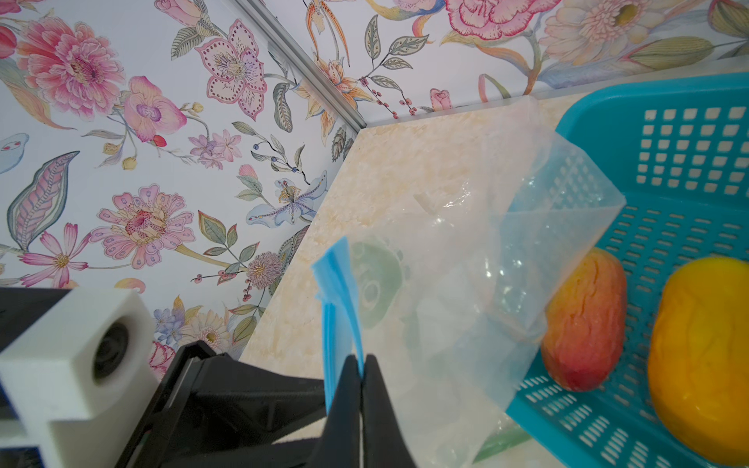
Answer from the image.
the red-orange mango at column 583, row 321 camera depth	20 centimetres
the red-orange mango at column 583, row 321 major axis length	11 centimetres
